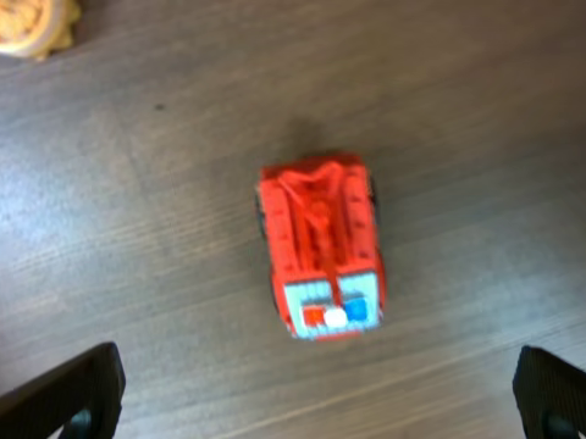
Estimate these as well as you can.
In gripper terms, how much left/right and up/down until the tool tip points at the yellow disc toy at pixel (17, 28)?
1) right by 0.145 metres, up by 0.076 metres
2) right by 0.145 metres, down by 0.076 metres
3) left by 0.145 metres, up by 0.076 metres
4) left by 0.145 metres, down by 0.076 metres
3)
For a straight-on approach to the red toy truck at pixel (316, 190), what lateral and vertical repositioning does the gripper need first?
left by 0.003 metres, up by 0.015 metres
